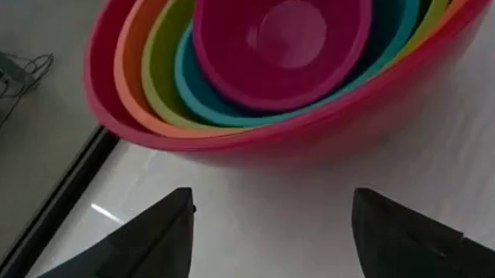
<question>Forward gap along the approach axis between gripper tips and the small pink bowl at (282, 17)?</question>
<answer>178 mm</answer>
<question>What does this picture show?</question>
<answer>A set of colorful nested bowls sits on a white surface, with two dark gripper fingers in the foreground.</answer>
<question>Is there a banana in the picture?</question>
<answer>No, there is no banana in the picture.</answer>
<question>To point the jaws dead-on at the small pink bowl at (282, 17), how much should they move horizontally and vertically in the gripper's frame?</question>
<answer>right 13 mm / up 45 mm</answer>
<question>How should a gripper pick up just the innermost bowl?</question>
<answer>Pinch its rim gently and lift it straight up so the other bowls stay in place.</answer>
